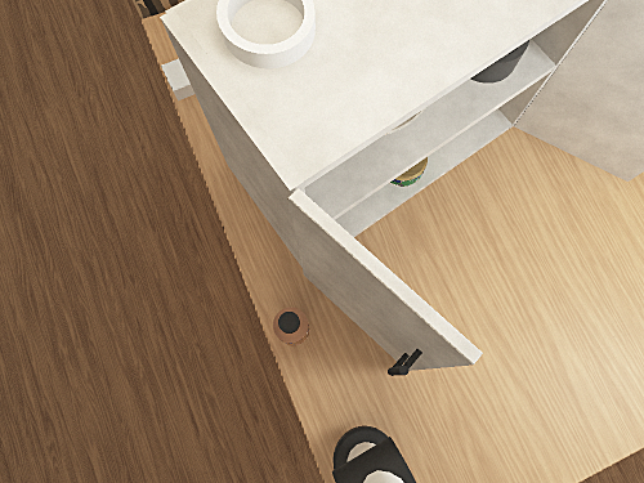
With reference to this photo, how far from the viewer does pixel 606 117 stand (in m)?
0.759

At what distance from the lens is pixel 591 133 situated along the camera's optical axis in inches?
31.71

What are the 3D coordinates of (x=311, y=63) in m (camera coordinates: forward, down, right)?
(0.509, -0.181, -0.011)

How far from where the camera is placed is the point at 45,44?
5.807ft

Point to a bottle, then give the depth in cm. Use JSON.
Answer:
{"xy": [291, 326], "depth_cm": 69.5}

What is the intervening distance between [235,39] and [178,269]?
1.160 m

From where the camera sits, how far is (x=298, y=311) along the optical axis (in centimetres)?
72.9

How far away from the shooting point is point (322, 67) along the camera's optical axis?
0.508 m

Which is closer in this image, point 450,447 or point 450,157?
point 450,447

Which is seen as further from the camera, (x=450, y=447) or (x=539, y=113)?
(x=539, y=113)

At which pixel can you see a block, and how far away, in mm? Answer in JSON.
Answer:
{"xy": [178, 79], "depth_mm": 888}

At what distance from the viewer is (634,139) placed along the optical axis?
30.24 inches

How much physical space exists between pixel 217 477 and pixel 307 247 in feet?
3.489

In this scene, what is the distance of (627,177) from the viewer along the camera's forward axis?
2.802 feet

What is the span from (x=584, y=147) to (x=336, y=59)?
55.8 centimetres

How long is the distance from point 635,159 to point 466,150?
0.279 meters

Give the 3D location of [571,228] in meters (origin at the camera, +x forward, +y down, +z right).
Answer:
(0.846, -0.023, 0.439)

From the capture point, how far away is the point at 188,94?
91.0 cm
